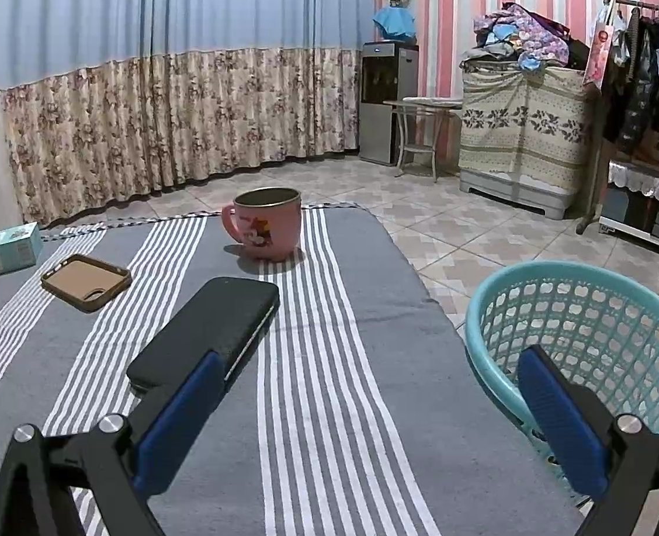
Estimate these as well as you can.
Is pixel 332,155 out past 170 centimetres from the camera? yep
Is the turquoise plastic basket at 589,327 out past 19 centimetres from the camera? yep
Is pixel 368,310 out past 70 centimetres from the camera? nope
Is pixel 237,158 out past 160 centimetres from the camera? yep
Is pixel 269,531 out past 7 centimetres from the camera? yep
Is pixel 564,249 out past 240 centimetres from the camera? nope
